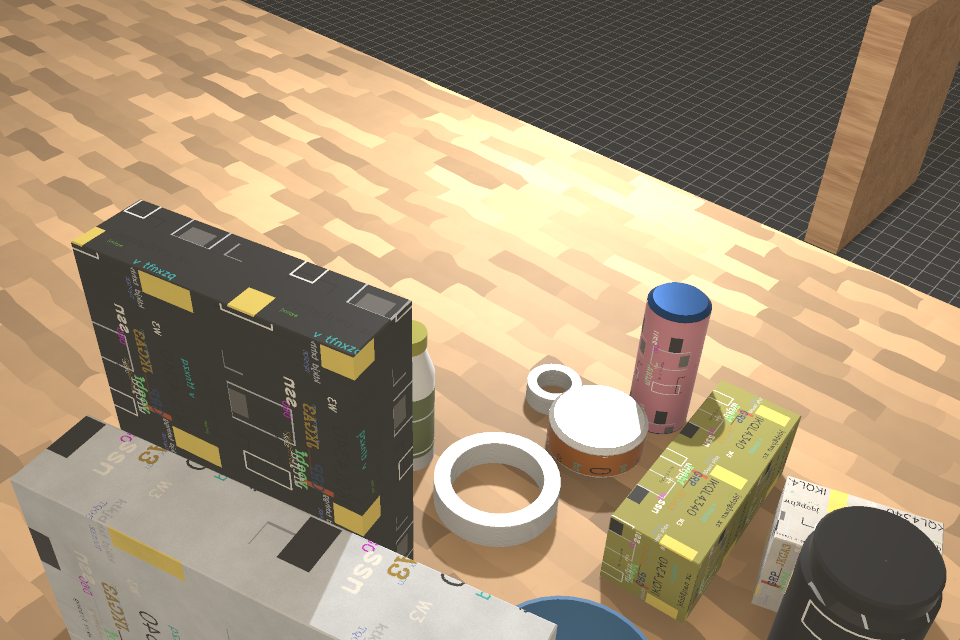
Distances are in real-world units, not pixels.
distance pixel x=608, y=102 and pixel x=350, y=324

I'd say 2358 millimeters.

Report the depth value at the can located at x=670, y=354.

I'd say 802 millimeters.

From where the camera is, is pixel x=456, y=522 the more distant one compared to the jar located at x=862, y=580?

yes

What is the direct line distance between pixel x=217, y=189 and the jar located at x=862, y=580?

They're about 855 millimeters apart.

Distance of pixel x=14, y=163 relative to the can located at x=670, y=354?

Just about 850 millimeters.

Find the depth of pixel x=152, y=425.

Estimated at 638 millimeters.

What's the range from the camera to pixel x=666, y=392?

About 828 millimeters from the camera.

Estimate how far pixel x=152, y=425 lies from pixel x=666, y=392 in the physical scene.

approx 418 millimeters

